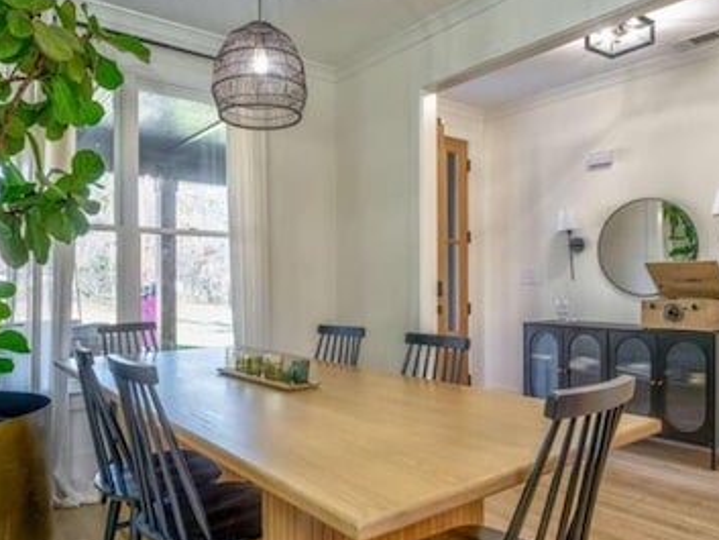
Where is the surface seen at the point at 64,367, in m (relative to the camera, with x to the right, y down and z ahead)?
(-1.29, 0.43, 2.45)

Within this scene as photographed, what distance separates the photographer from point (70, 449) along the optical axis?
306 cm

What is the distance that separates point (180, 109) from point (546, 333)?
3.13 meters

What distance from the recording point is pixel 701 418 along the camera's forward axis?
146 inches

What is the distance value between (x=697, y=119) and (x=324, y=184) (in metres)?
2.71

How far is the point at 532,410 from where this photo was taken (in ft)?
6.01

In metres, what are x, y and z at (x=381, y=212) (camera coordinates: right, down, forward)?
(0.15, -0.39, 4.05)

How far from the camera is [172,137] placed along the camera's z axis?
373 centimetres

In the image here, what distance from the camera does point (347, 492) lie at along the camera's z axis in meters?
1.12

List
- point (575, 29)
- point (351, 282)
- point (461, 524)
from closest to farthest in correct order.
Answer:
1. point (461, 524)
2. point (575, 29)
3. point (351, 282)

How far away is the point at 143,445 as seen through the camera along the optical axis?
1575mm

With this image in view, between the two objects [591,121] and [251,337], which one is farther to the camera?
[591,121]

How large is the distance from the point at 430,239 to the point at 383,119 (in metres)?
0.95

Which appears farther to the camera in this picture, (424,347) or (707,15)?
(707,15)

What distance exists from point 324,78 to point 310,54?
0.27m

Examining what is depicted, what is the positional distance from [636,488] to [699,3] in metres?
2.85

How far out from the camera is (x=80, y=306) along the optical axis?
10.7 feet

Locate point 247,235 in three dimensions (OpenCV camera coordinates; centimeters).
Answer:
(-76, -23, 384)

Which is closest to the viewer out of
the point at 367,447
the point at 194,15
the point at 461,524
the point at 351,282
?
the point at 367,447

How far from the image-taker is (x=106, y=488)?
1953 mm

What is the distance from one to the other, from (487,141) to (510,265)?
4.00ft

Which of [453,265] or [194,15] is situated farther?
[453,265]

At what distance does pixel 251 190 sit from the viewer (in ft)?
12.7
